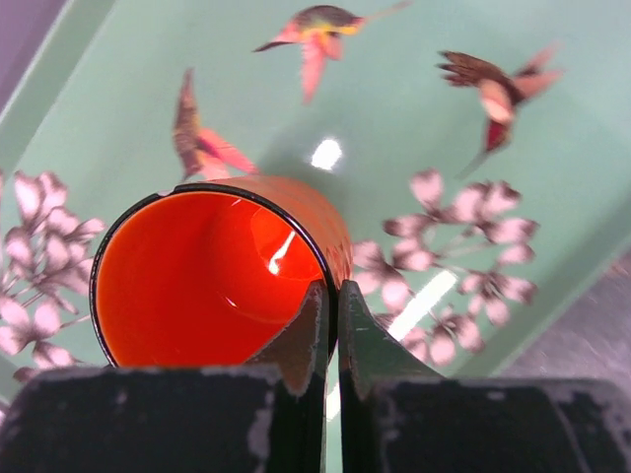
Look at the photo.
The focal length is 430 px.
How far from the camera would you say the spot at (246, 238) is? From the viewpoint of this photo, the spot at (246, 238) is 226 millimeters away.
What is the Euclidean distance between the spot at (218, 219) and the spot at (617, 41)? The segment joining the spot at (218, 219) and the spot at (617, 41) has a length of 224 millimeters.
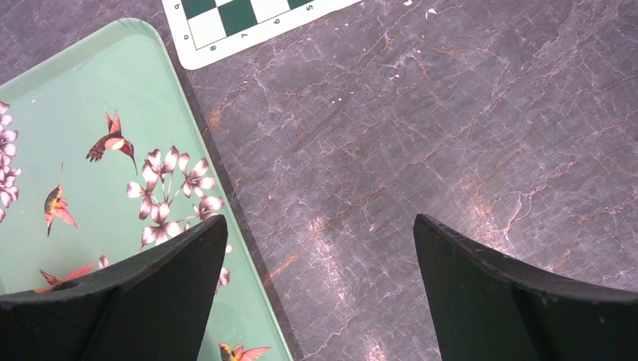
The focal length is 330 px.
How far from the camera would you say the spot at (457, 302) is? From the viewpoint of this photo, the spot at (457, 302) is 101 millimeters away.
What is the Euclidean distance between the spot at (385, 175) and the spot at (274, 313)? The segment joining the spot at (385, 175) and the spot at (274, 313) has a length of 177 millimeters.
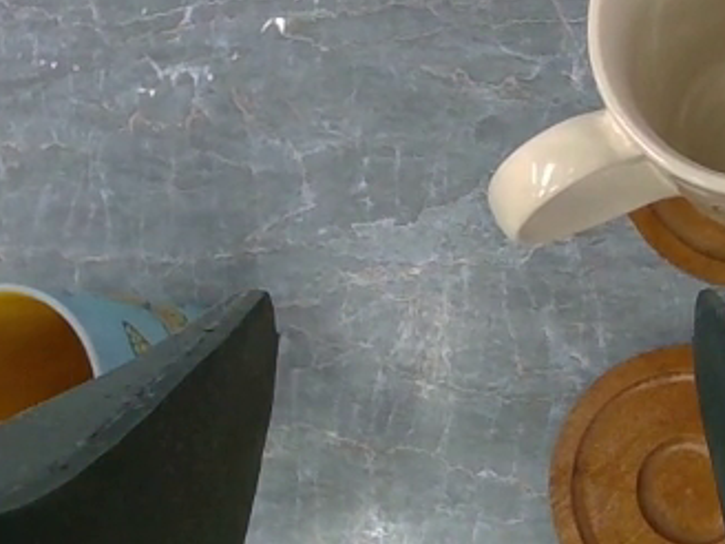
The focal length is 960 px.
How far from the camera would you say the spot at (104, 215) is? From the viewpoint of this photo, the spot at (104, 215) is 472 millimeters away.
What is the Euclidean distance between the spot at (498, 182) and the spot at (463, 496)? The segment joining the spot at (498, 182) and the spot at (463, 496) has a length of 166 millimeters.
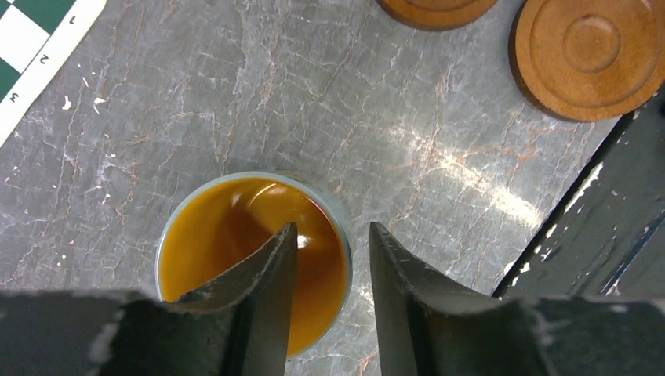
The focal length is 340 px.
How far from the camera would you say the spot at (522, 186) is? From the viewpoint of this photo, the spot at (522, 186) is 251 millimeters away.
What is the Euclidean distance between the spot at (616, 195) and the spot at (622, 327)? The segment joining the spot at (616, 195) and the spot at (622, 327) has a length of 281 millimeters.
